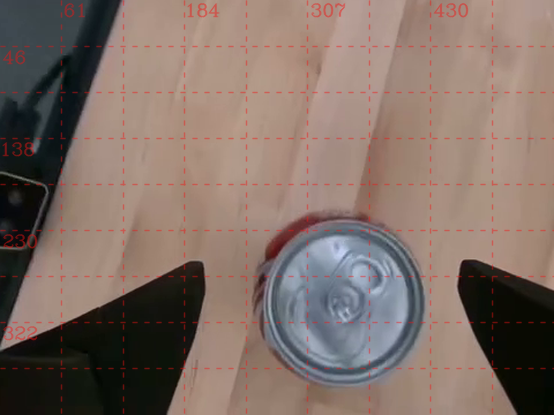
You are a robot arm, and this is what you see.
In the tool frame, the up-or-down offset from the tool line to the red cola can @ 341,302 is 1.6 cm down.
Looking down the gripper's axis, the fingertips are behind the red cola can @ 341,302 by 0.9 cm.
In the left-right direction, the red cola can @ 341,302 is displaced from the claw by 0.3 cm to the right.
